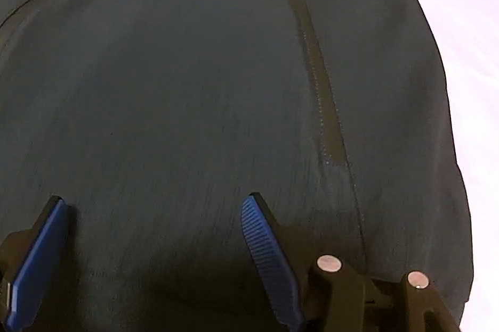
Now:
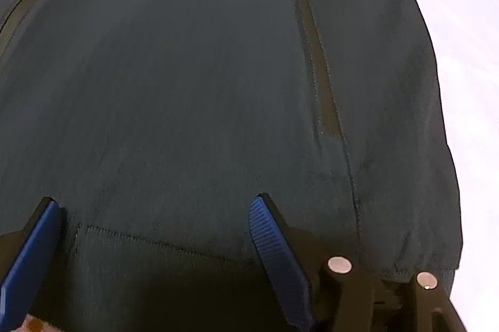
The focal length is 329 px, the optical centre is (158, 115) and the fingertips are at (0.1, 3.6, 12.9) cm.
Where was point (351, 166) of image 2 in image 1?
[353, 176]
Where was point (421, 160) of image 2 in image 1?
[429, 179]
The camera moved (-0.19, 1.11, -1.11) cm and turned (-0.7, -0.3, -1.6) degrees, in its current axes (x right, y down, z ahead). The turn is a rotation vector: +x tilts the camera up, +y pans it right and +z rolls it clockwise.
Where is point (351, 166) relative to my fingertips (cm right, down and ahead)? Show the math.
Same point in image 1: (353, 176)
Lens distortion: too large to triangulate
Depth ~ 12.0 cm
Right of the camera ~ 8.1 cm
Down from the camera ~ 2.1 cm
Offset = (right, down, depth) - fingertips = (8.1, 2.1, 12.0) - (0.1, 3.6, 12.9) = (8.0, -1.5, -0.9) cm
Is that point where the fingertips would close? no
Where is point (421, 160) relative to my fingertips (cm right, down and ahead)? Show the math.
Same point in image 1: (429, 179)
Lens distortion: too large to triangulate
Depth ~ 11.6 cm
Right of the camera ~ 12.3 cm
Down from the camera ~ 2.1 cm
Offset = (right, down, depth) - fingertips = (12.3, 2.1, 11.6) - (0.1, 3.6, 12.9) = (12.2, -1.5, -1.3) cm
Is that point where the fingertips would close? no
